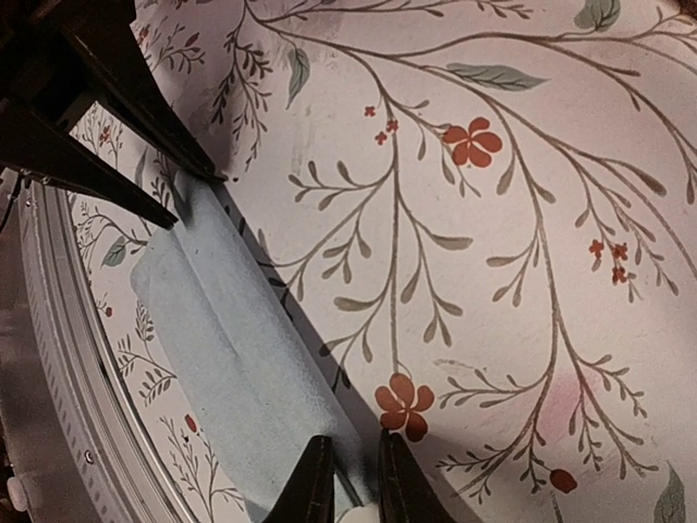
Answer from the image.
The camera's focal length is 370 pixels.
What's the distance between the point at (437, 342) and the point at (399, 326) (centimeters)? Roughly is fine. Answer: 1
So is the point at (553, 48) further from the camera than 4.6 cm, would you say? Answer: yes
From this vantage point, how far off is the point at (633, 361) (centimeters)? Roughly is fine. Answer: 7
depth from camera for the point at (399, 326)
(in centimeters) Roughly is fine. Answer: 10
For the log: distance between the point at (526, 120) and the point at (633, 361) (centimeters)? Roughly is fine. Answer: 7
